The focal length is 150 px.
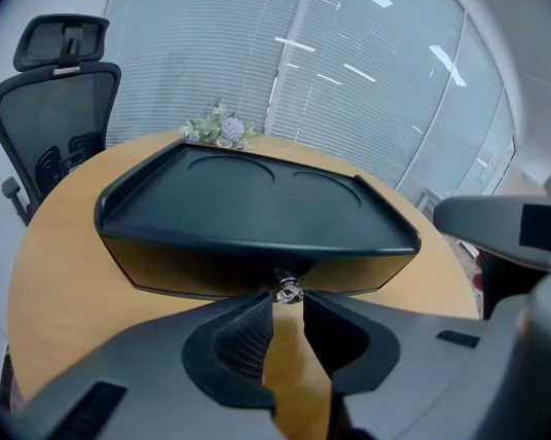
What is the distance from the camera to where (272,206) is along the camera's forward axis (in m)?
0.11

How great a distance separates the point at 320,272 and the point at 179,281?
0.10 m

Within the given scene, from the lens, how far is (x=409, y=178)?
96.8 centimetres

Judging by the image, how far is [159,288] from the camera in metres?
0.10

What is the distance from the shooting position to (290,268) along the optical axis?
0.11 m

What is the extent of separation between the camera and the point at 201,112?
640 mm

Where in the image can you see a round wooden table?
(53, 307)

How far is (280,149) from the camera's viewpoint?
0.52 metres

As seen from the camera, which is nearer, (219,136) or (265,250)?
(265,250)

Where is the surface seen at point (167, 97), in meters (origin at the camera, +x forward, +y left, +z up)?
(0.558, 0.540, 0.593)

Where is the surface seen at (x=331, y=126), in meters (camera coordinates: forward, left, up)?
(0.733, -0.297, 0.506)

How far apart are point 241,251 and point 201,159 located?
109mm

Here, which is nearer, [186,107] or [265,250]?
[265,250]

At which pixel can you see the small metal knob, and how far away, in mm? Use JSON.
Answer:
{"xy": [287, 291], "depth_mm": 103}

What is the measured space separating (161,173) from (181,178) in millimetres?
19

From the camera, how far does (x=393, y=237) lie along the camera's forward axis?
113 mm

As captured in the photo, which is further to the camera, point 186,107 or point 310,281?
point 186,107

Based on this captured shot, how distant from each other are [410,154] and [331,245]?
1.29 meters

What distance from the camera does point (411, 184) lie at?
3.306 feet
